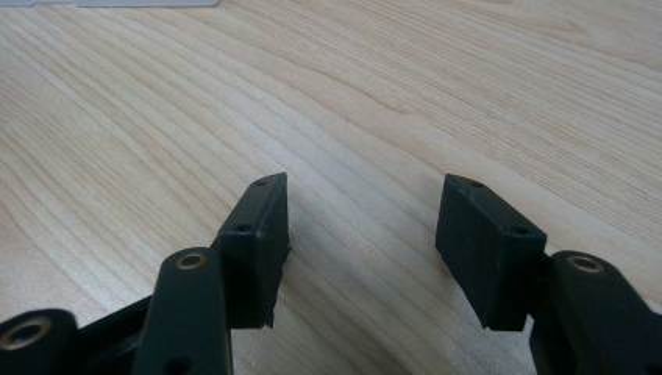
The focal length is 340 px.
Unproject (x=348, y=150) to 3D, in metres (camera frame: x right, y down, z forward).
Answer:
(0.007, -0.013, 0.125)

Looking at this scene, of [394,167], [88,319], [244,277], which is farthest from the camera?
[394,167]

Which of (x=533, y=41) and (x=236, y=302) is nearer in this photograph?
(x=236, y=302)

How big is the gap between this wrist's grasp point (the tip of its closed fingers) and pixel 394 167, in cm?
2.2

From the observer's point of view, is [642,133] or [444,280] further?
[642,133]

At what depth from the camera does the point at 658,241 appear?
0.108 meters

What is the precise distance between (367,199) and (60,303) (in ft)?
0.323

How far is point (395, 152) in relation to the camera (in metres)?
0.125

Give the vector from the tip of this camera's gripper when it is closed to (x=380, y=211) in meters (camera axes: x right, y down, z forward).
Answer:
(0.008, 0.002, 0.001)

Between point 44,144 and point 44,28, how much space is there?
0.074 metres

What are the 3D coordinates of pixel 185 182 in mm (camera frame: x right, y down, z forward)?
(-51, -2, 119)

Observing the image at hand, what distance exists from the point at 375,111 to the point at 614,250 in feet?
0.301

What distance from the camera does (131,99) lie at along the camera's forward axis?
0.455 ft

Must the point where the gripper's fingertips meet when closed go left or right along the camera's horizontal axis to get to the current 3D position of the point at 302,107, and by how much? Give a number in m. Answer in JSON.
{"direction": "left", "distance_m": 0.020}

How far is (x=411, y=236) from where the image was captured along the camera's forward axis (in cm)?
10.9

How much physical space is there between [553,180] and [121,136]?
0.160 metres

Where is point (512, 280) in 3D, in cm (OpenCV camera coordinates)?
(3.7, 1.9, 6.8)

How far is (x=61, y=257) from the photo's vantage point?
0.106m

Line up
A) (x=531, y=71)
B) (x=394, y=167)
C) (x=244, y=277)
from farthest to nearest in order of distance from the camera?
(x=531, y=71) > (x=394, y=167) > (x=244, y=277)

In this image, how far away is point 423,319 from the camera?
0.097 metres

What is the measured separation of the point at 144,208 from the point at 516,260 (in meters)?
0.110

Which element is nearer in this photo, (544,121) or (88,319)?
(88,319)

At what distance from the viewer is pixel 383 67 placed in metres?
0.147

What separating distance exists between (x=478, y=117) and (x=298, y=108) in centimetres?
7.1

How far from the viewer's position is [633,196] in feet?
0.380

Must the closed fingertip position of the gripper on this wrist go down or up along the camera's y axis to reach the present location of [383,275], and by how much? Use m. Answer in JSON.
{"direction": "down", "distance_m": 0.020}

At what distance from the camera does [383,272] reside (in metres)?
0.103
